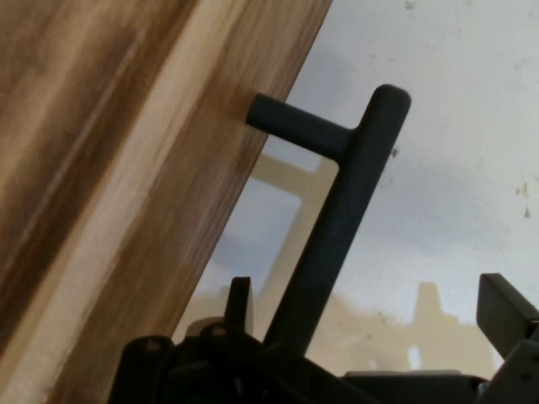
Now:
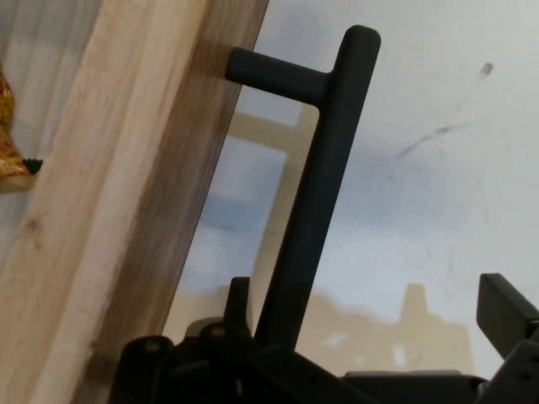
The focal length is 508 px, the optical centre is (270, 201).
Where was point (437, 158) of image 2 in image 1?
out of view
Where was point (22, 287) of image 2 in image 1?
out of view
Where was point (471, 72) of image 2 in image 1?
out of view
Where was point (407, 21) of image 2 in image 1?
out of view
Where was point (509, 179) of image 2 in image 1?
out of view
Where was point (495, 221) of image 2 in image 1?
out of view
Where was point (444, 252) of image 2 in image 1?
out of view
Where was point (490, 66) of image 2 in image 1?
out of view
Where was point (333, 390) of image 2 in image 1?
on the gripper
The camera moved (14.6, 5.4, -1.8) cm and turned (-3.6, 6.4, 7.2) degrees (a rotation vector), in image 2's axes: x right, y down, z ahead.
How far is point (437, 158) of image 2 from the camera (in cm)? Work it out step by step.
Same point in image 1: out of view, so can't triangulate
Estimated depth: about 26.6 cm
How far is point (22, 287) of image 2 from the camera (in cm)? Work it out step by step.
Same point in image 1: out of view, so can't triangulate
Estimated depth: about 11.3 cm
